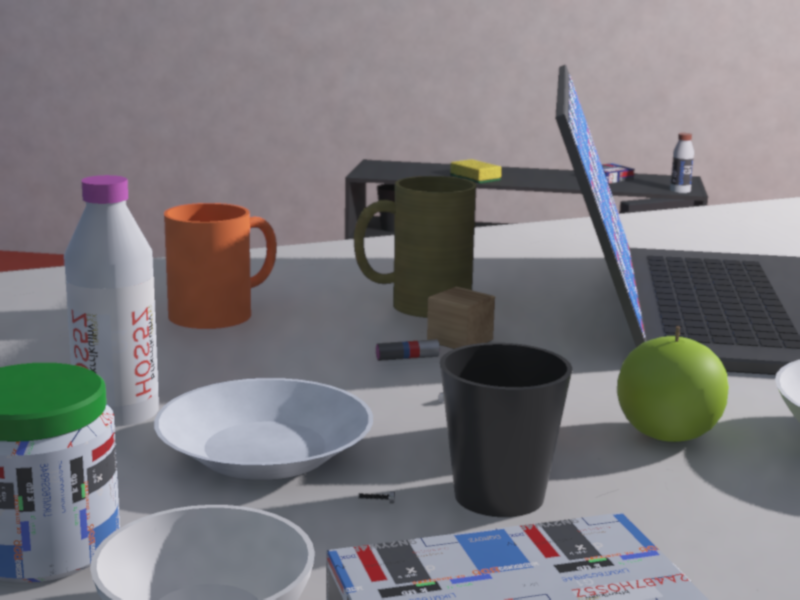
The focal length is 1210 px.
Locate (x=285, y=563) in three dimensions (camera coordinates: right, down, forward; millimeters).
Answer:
(-59, 136, 626)

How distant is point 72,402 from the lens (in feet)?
2.06

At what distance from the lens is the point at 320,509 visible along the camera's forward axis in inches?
28.55

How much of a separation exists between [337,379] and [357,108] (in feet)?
11.48

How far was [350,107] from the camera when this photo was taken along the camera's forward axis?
171.14 inches

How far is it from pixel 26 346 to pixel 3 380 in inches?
13.46

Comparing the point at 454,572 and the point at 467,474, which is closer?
the point at 454,572

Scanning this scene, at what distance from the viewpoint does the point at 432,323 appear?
3.299 feet

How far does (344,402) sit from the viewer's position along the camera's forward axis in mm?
833

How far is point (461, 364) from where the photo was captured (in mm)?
746

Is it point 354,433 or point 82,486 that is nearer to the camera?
point 82,486

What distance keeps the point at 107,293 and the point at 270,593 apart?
0.898ft

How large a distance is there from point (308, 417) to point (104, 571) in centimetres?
25.9

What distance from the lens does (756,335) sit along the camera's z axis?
1.01 m

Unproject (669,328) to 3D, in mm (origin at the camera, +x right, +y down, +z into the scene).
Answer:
(227, 24, 1021)

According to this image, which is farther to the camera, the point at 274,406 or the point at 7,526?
the point at 274,406

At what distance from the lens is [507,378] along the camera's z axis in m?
0.76
